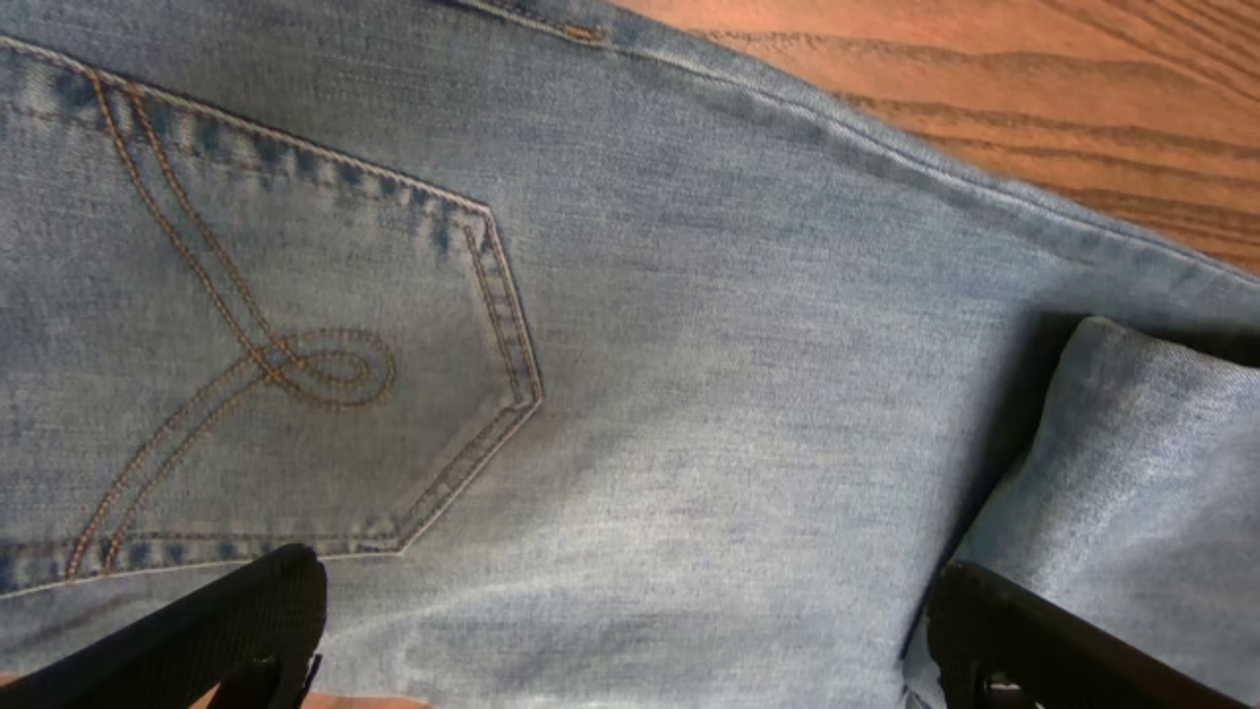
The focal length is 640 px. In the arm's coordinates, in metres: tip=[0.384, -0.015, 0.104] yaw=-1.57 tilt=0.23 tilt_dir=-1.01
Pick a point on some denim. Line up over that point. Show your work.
Denim: pixel (501, 306)
Spot straight below the gripper: (560, 346)
Error right in the image ≈ -0.017 m
Error up in the image ≈ 0.013 m
Image right, in the arm's axes = (cos(yaw), sin(yaw)) = (cos(-1.57), sin(-1.57)) = (0.001, -1.000)
Image up, in the arm's axes = (-sin(yaw), cos(yaw)) = (1.000, 0.001)
Move = error right × image right + error up × image up = -0.017 × (0.001, -1.000) + 0.013 × (1.000, 0.001) = (0.013, 0.017) m
New position = tip + move = (0.384, -0.015) + (0.013, 0.017) = (0.397, 0.002) m
Distance to move = √(0.013² + 0.017²) = 0.021 m
Already lined up (within 0.02 m)? 0.021 ≥ 0.02, so no
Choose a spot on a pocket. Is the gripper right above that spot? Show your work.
Pocket: pixel (268, 371)
Spot straight below the gripper: (560, 346)
Error right in the image ≈ -0.085 m
Error up in the image ≈ -0.004 m
Image right, in the arm's axes = (cos(yaw), sin(yaw)) = (cos(-1.57), sin(-1.57)) = (0.001, -1.000)
Image up, in the arm's axes = (-sin(yaw), cos(yaw)) = (1.000, 0.001)
Move = error right × image right + error up × image up = -0.085 × (0.001, -1.000) + (-0.004) × (1.000, 0.001) = (-0.004, 0.085) m
New position = tip + move = (0.384, -0.015) + (-0.004, 0.085) = (0.380, 0.070) m
Distance to move = √((-0.004)² + 0.085²) = 0.085 m
Lined up (within 0.02 m)? 0.085 ≥ 0.02, so no
